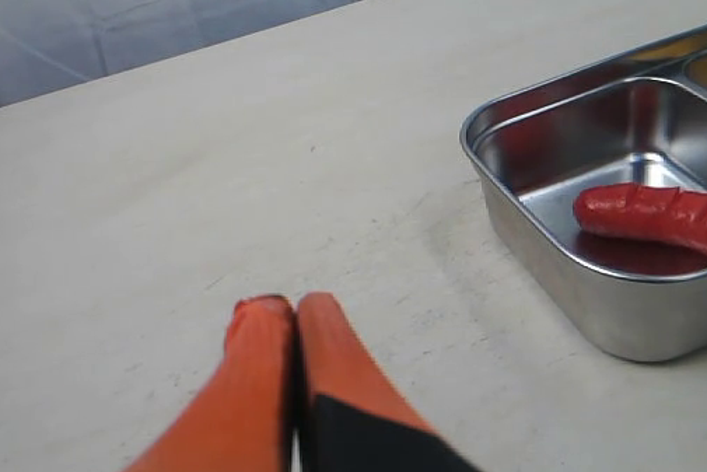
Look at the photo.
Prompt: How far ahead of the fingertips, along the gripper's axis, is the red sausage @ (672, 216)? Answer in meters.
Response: about 0.200 m

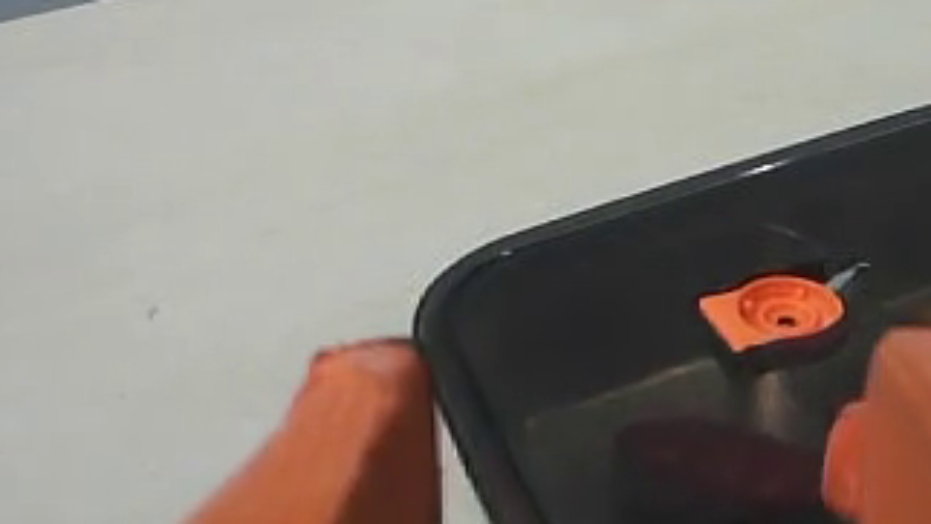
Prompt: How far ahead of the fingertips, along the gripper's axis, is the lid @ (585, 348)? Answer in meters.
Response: about 0.268 m

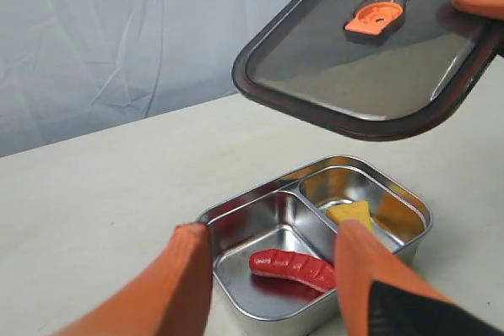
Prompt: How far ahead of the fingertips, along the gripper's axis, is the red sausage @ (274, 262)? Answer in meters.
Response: about 0.249 m

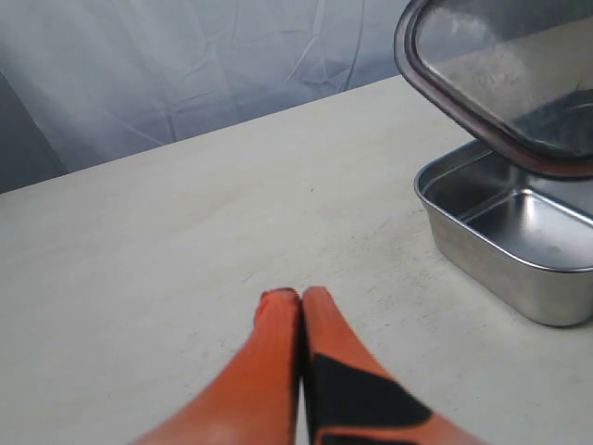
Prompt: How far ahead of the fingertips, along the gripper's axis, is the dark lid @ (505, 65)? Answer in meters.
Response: about 0.182 m

